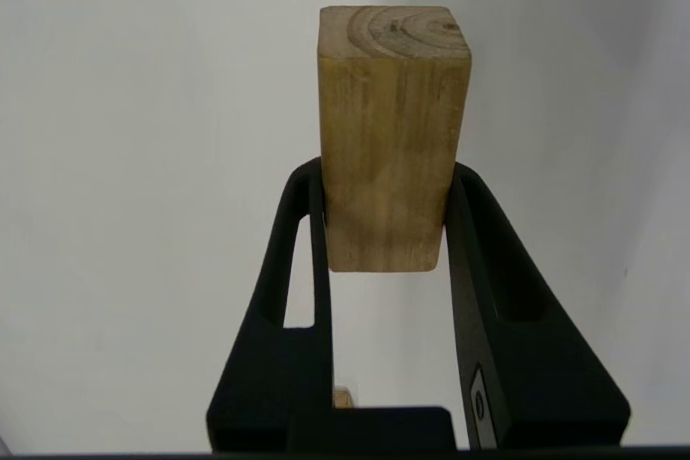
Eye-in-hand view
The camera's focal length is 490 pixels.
Work out how long the pale arched block near 394,106 is. Answer in a sentence.
That's around 65 millimetres.

Tell me how far into the scene the pale arched block near 394,106 sits, measured from the camera. Answer in a sentence.
The camera is 99 millimetres from the pale arched block near 394,106.

How wide does the pale arched block near 394,106 measure? Tell me briefly.
Something like 30 millimetres.

